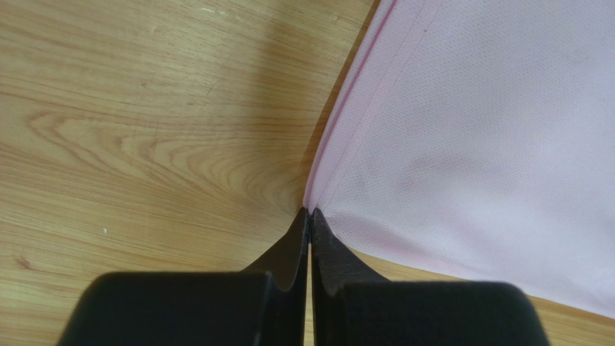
Distance of the spot seen at (476, 130) from the lens? (in centimetres)
=> around 14.1 cm
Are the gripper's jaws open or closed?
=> The gripper's jaws are closed, with their tips together.
How much distance separates the camera from point (528, 117)? (in centimetres)
=> around 14.0 cm
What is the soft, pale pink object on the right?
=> It is a piece of fabric with a stitched edge, possibly part of a garment.
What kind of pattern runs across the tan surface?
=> Wood grain
